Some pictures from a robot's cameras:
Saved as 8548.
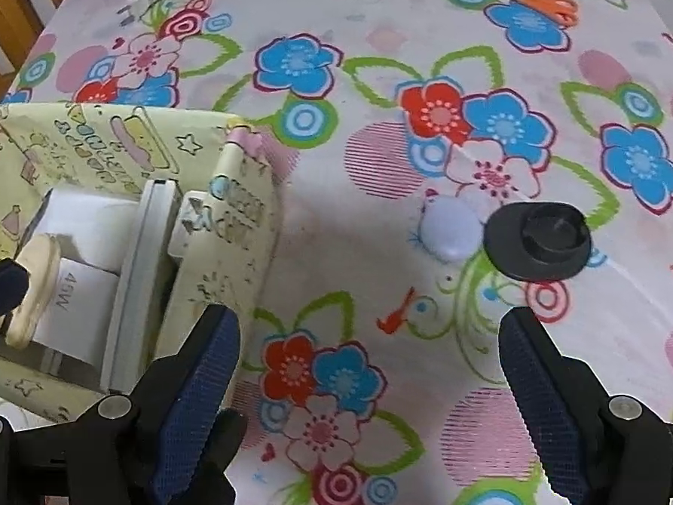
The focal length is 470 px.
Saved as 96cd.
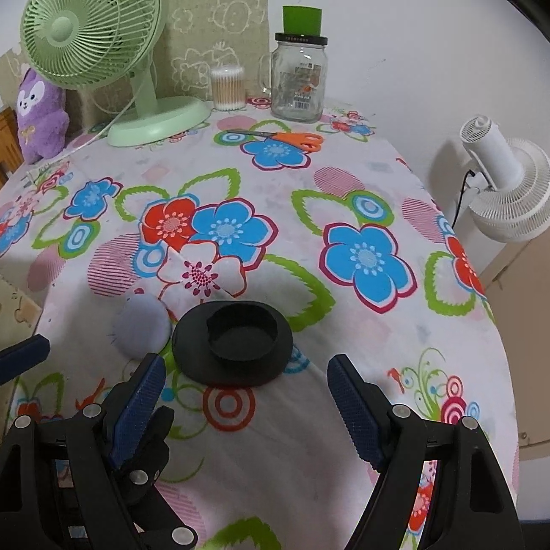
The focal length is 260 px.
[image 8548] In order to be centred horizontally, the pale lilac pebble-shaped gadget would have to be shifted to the left.
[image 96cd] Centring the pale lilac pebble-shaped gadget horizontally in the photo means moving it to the right.
